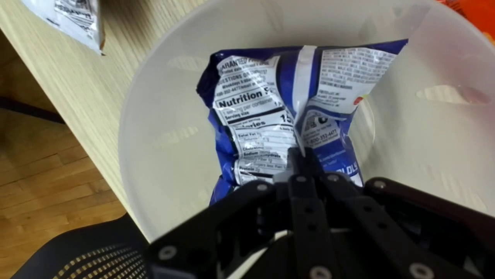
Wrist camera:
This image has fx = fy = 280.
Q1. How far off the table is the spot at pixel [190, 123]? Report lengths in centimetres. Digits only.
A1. 3.2

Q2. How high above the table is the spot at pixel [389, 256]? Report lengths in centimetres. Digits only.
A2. 14.9

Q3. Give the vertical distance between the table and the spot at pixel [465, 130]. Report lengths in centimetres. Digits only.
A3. 0.0

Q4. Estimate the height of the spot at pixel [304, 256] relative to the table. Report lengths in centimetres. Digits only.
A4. 15.3

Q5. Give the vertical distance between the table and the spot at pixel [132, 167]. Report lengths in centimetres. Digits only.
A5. 7.3

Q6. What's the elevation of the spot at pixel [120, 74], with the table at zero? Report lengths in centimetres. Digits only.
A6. 0.0

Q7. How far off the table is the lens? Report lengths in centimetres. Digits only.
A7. 21.2

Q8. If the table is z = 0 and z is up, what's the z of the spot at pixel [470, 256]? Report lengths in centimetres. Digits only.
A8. 12.9

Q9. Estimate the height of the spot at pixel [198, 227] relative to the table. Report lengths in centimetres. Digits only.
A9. 14.1

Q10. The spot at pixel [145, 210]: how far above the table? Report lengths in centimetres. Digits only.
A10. 7.3

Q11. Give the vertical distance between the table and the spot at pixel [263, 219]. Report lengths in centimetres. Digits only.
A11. 11.8

